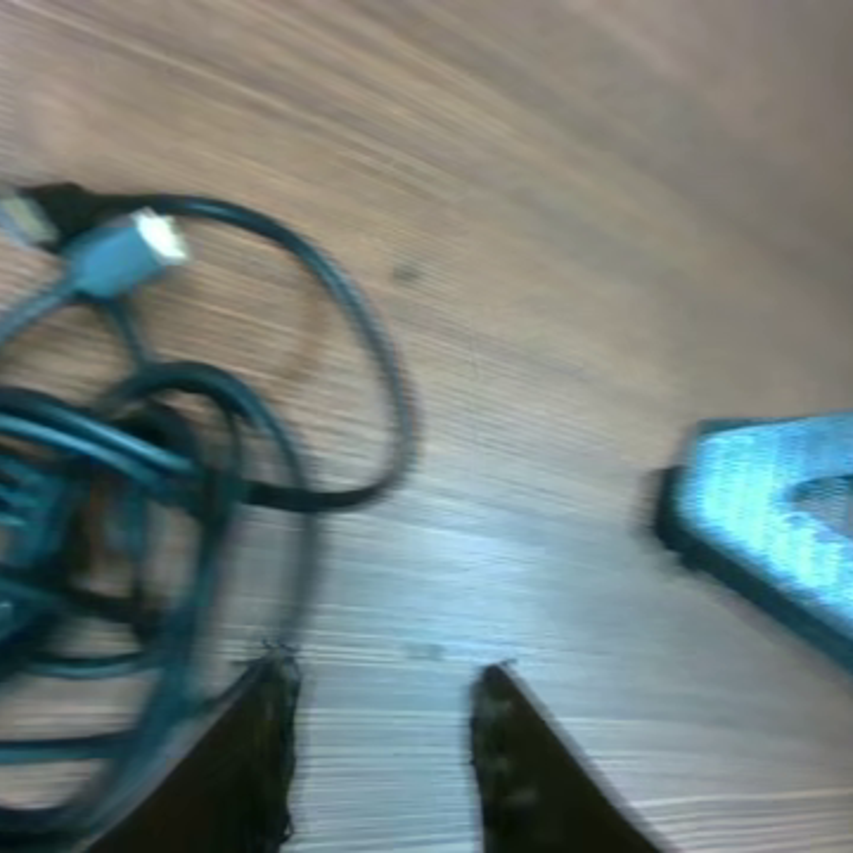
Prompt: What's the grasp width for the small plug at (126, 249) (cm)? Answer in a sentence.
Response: Width-wise, the small plug at (126, 249) comes in at 1.6 centimetres.

